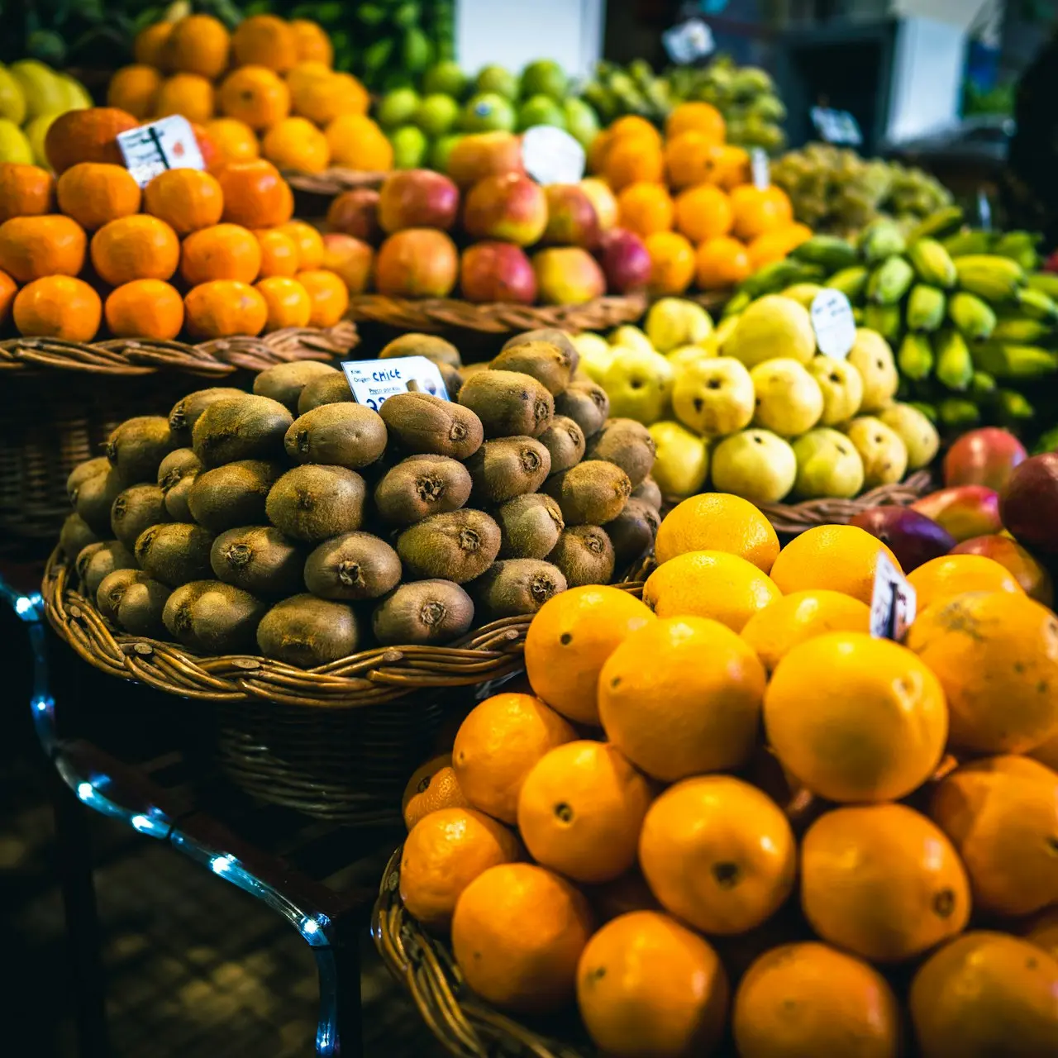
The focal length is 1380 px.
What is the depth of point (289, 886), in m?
0.881
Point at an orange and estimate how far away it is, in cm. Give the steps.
Position in the image: (855, 717)
Opposite edges: (773, 680), (941, 752)
Apparent size = √((941 - 773)² + (752 - 680)²) = 183 px
Physical size ≈ 9.5 cm
Depth = focal length · physical size / apparent size = 1380 · 9.5 / 183 = 71.6 cm
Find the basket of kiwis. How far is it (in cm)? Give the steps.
Position in the image: (348, 555)
Opposite edges: (73, 648), (653, 449)
Apparent size = √((653 - 73)² + (648 - 449)²) = 613 px
Physical size ≈ 41.4 cm
Depth = focal length · physical size / apparent size = 1380 · 41.4 / 613 = 93.2 cm
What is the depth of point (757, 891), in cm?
70.7
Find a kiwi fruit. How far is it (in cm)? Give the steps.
Position in the image: (214, 617)
Opposite edges: (164, 609), (257, 624)
Apparent size = √((257 - 164)² + (624 - 609)²) = 94 px
Physical size ≈ 6.2 cm
Depth = focal length · physical size / apparent size = 1380 · 6.2 / 94 = 91.0 cm
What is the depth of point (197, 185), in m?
1.217
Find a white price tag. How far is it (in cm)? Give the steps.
Position in the image: (392, 378)
Opposite edges: (346, 380), (441, 378)
Apparent size = √((441 - 346)² + (380 - 378)²) = 95 px
Physical size ≈ 6.8 cm
Depth = focal length · physical size / apparent size = 1380 · 6.8 / 95 = 98.8 cm
